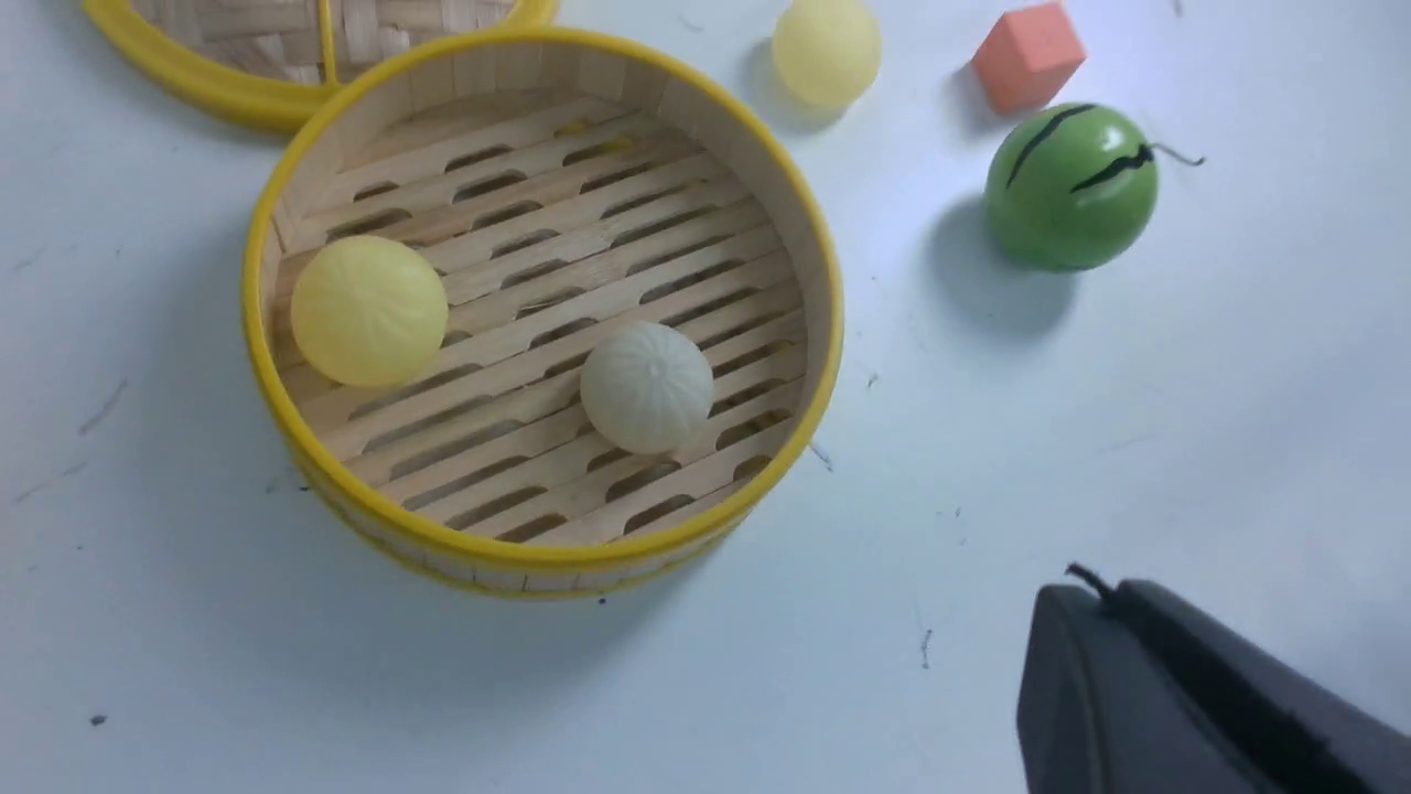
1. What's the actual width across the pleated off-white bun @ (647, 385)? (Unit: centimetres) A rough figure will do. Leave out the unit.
5
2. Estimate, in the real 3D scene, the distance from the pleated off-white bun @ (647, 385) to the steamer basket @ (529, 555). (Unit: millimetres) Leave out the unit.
78
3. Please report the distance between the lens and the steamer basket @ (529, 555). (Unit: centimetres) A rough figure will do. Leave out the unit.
33
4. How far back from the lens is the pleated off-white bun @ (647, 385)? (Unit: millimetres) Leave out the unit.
368
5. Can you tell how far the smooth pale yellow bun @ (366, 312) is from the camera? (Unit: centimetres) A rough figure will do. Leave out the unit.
35
